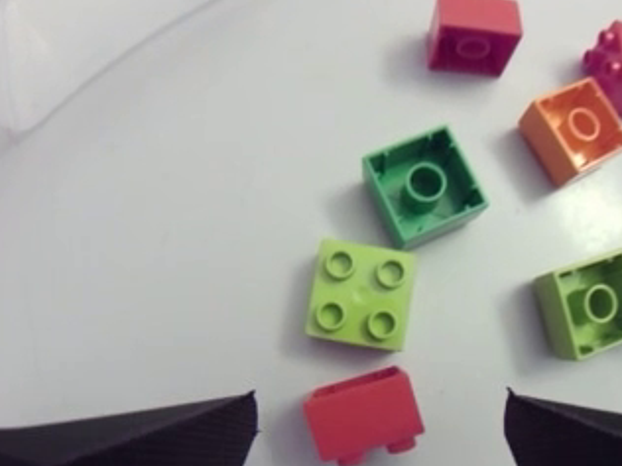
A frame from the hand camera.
To spot the green brick seen at (428, 185) near the end of an edge-to-edge sweep of the photo, should the sweep begin at the right or left edge? left
Is there more horizontal room between the green brick seen at (428, 185) and the left edge of the photo than between it and the right edge? yes
